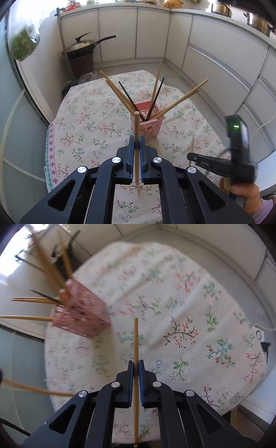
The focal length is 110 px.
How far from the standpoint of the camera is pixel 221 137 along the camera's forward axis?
0.624 metres

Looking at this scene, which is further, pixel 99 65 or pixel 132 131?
pixel 99 65

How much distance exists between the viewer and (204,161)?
0.147m

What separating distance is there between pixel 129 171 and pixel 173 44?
4.388ft

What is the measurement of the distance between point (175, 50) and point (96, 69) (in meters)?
0.939

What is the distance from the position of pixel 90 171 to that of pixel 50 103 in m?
0.743

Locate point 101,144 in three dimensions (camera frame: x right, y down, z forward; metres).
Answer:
(-0.112, 0.100, 0.315)

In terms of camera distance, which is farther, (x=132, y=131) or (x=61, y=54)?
(x=61, y=54)

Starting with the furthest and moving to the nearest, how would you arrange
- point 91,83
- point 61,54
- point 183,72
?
point 183,72 > point 61,54 > point 91,83

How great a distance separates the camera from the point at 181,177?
67mm

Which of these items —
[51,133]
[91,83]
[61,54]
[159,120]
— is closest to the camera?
[159,120]

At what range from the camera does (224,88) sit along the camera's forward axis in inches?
24.21

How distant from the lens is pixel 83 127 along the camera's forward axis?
0.353 meters

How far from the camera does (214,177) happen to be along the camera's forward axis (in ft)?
0.778

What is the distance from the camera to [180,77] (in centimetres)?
113.0

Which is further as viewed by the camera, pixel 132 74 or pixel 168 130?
pixel 132 74

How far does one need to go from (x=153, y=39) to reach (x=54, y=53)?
1068 mm

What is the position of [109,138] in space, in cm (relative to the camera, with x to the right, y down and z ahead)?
(-9.1, 8.5, 33.0)

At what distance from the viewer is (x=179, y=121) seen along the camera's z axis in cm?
38.8

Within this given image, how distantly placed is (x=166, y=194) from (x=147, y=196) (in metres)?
0.239

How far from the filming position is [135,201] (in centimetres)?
20.9

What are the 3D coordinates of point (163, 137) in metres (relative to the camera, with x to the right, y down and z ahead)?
(0.084, 0.082, 0.344)

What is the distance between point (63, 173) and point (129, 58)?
4.235 feet
